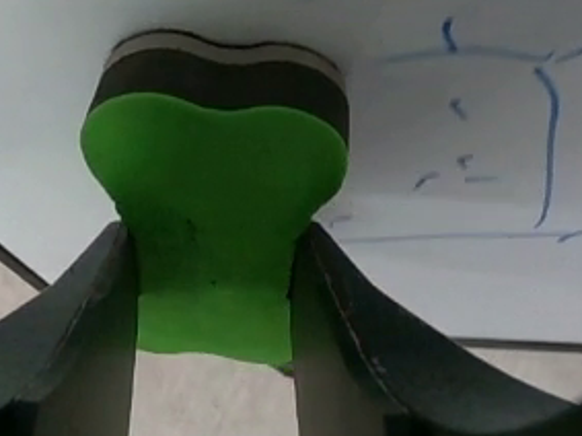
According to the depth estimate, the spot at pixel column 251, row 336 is 15.9 cm from the camera.
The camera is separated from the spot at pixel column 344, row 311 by 10.2 cm.
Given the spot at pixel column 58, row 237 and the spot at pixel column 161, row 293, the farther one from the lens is the spot at pixel column 58, row 237.
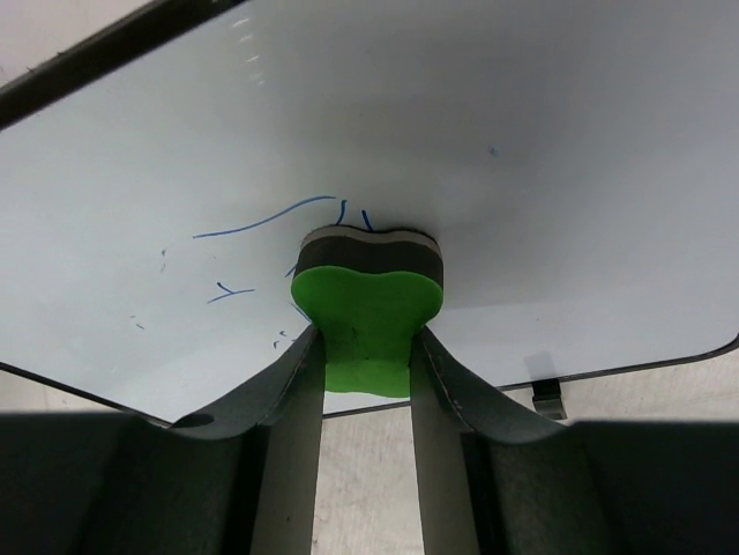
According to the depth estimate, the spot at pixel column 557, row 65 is 9.9 cm from the camera.
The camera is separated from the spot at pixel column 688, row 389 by 21.8 cm.
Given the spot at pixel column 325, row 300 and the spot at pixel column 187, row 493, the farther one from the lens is the spot at pixel column 325, row 300.
